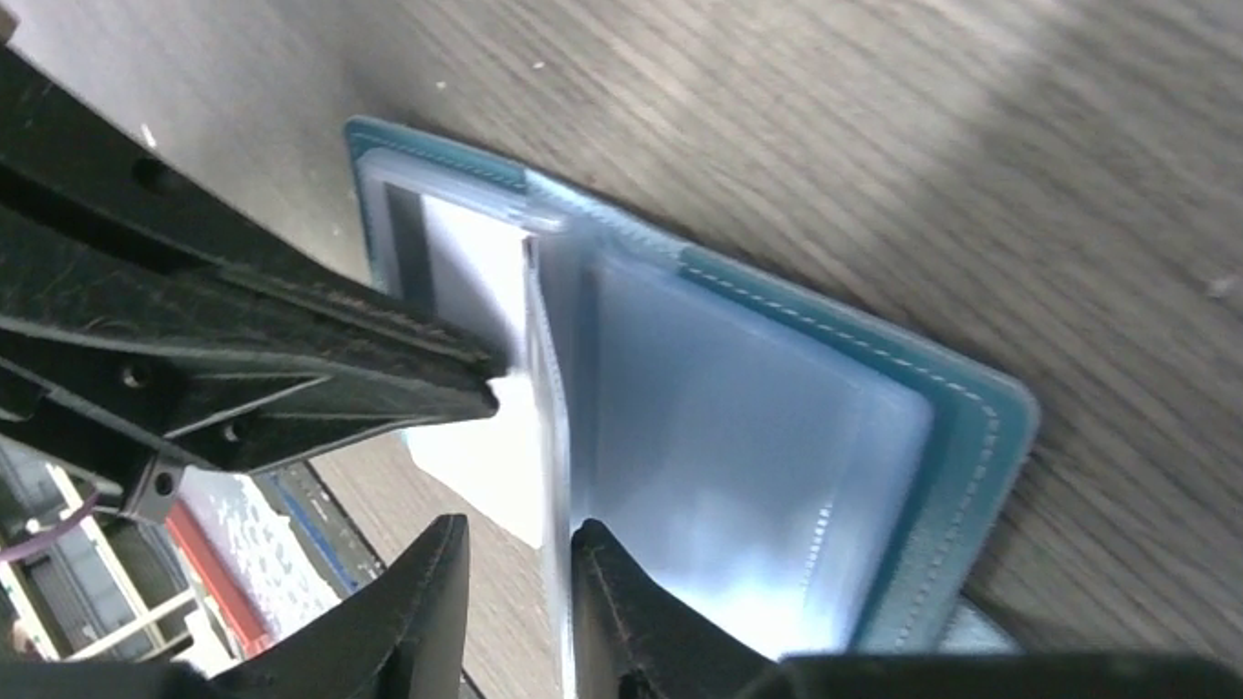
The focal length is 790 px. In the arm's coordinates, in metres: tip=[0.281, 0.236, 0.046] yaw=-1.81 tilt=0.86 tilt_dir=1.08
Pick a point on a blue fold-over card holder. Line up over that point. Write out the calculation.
Blue fold-over card holder: pixel (789, 449)
Where the gripper would land: (618, 467)
Offset right in the picture ~ 0.036 m
Offset up in the picture ~ 0.027 m
Picture right, in the arm's axes = (cos(yaw), sin(yaw)) = (cos(-1.81), sin(-1.81)) = (-0.237, -0.972)
Picture up, in the arm's axes = (-sin(yaw), cos(yaw)) = (0.972, -0.237)
Move = offset right * picture right + offset up * picture up = 0.036 * (-0.237, -0.972) + 0.027 * (0.972, -0.237) = (0.018, -0.041) m
Target = tip + move = (0.281, 0.236) + (0.018, -0.041) = (0.299, 0.195) m
Distance to move = sqrt(0.018**2 + (-0.041)**2) = 0.045 m
Lined up already (within 0.02 m)? 0.045 >= 0.02, so no
